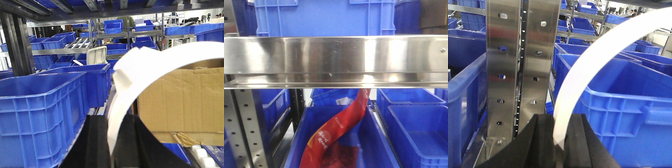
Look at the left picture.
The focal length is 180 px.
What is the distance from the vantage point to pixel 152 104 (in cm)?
45.2

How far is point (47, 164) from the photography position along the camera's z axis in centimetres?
39.8

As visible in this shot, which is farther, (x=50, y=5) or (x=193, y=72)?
(x=50, y=5)

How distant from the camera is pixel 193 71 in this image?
0.417 metres

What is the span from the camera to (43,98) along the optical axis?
374mm

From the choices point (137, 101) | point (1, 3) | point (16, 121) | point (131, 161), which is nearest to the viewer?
point (131, 161)

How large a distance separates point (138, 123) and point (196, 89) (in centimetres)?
37.3

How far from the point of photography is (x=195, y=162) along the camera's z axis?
0.437 meters

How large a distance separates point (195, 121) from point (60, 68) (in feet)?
2.541

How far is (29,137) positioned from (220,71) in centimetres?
44.8

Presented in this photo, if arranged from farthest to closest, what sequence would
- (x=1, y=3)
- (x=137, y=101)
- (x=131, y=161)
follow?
1. (x=1, y=3)
2. (x=137, y=101)
3. (x=131, y=161)

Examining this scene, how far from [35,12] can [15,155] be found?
29.98 inches

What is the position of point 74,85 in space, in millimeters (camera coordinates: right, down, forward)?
(-117, 6, 558)

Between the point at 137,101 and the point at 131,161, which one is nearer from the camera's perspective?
the point at 131,161

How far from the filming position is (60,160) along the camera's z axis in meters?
0.403

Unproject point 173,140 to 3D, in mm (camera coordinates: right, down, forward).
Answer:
(156, 145, 474)

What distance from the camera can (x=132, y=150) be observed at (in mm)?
83

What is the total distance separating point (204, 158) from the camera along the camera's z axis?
426 mm

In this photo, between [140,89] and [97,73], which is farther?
[97,73]

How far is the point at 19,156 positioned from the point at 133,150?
0.393m

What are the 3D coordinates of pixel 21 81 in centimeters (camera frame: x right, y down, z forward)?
(-39.0, -1.0, 78.6)

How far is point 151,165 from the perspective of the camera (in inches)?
2.67

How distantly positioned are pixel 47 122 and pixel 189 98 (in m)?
0.330
